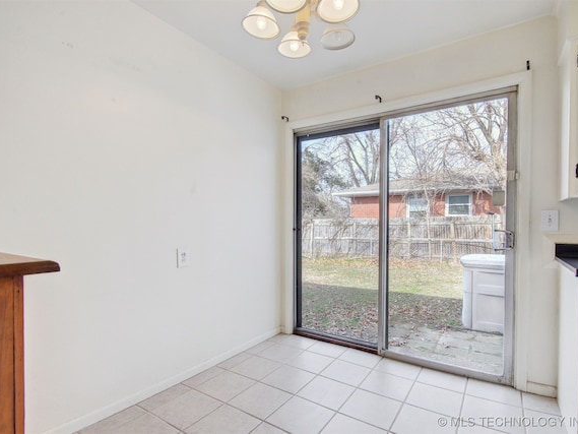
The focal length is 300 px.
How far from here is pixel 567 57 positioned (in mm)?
1690

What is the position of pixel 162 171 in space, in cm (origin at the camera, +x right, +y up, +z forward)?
(-85, 31, 206)

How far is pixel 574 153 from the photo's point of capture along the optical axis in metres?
1.62

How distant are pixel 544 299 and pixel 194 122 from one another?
268 cm

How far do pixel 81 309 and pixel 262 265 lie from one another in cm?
151

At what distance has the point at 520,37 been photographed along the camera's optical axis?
1.98 metres

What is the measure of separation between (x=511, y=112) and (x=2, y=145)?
9.64 feet

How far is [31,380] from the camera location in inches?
59.3

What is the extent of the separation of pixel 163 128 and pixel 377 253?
1949 millimetres

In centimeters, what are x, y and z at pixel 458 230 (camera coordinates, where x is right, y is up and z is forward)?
(130, -10, 228)

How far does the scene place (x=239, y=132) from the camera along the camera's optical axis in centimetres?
264

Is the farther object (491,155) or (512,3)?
(491,155)

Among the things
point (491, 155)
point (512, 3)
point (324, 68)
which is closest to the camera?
point (512, 3)

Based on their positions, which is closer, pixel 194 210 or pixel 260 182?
pixel 194 210

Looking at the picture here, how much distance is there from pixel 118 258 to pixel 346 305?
1956 millimetres

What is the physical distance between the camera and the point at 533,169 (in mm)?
1944

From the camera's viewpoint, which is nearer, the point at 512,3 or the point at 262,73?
the point at 512,3

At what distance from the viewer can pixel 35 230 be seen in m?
1.53

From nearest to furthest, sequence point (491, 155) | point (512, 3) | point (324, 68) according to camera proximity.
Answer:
point (512, 3) < point (491, 155) < point (324, 68)

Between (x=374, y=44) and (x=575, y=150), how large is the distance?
1.46 m

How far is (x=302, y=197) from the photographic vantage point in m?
3.11

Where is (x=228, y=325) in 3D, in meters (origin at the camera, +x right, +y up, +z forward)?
(-0.50, -0.90, 2.54)

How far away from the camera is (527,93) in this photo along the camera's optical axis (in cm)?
194
